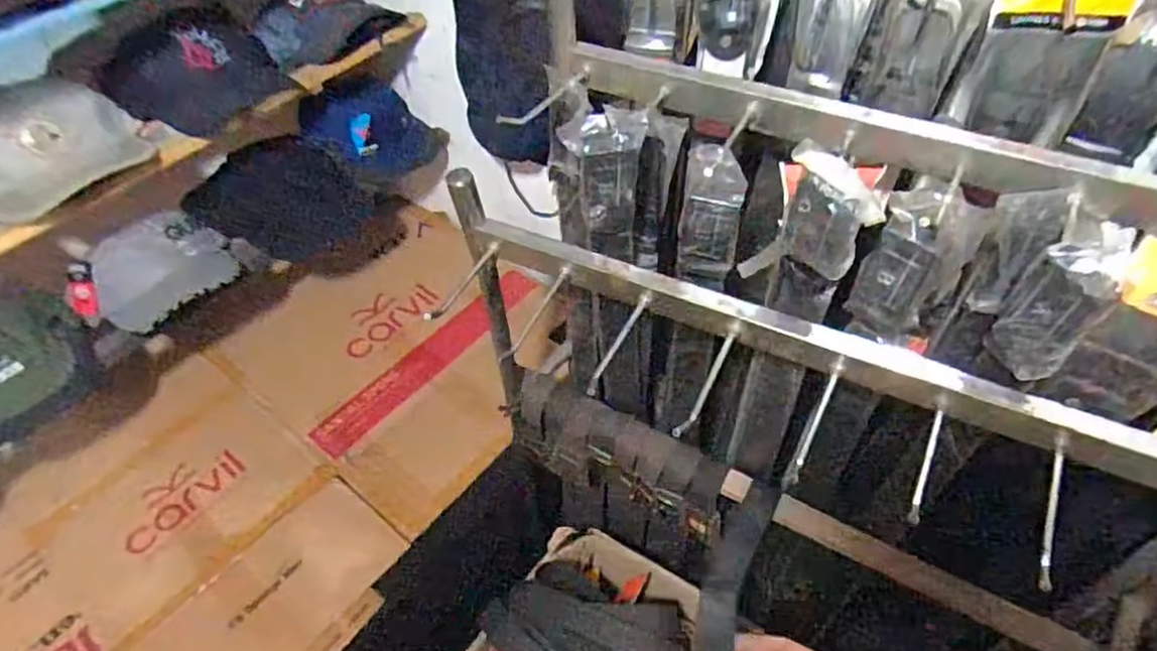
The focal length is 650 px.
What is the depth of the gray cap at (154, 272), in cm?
88.9
